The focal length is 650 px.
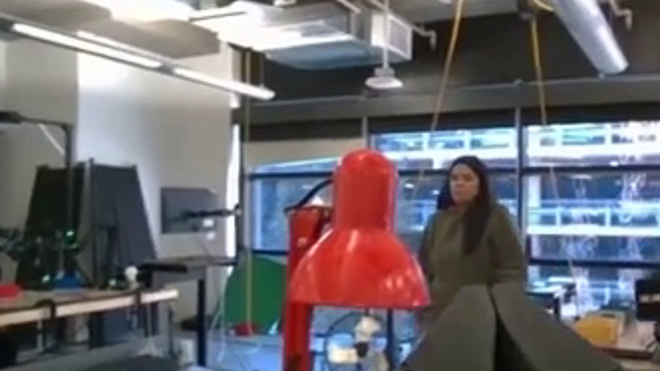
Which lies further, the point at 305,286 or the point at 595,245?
the point at 595,245

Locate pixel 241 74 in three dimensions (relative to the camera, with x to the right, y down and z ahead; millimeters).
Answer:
(-854, -1125, 6811)

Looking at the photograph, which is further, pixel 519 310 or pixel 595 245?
pixel 595 245

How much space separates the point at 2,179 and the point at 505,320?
6002 mm

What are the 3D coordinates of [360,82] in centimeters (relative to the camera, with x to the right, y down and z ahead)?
(33.2, -101.3, 641.6)

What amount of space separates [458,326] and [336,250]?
0.467 metres

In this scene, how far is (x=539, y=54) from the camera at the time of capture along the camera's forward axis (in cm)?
556.7

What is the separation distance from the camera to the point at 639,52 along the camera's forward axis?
5161mm

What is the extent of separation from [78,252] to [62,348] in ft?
2.151

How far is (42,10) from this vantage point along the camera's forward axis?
223.00 inches

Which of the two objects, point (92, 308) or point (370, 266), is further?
point (92, 308)

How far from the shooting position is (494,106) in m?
5.739

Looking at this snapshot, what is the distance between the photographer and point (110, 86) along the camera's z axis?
19.420ft

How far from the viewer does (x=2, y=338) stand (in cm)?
369.8

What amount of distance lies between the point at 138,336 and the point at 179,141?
8.198 feet

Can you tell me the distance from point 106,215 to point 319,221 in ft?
13.801

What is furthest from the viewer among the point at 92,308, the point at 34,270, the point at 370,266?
the point at 34,270

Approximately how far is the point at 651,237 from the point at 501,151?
1.488 m

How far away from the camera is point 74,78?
5705 millimetres

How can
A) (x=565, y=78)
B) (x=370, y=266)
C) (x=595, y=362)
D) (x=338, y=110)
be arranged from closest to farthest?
(x=595, y=362) < (x=370, y=266) < (x=565, y=78) < (x=338, y=110)

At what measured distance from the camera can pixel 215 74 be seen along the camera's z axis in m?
6.563

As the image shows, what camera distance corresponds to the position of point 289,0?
5.542 metres

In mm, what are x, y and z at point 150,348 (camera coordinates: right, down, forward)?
(-1111, 1036, 4264)
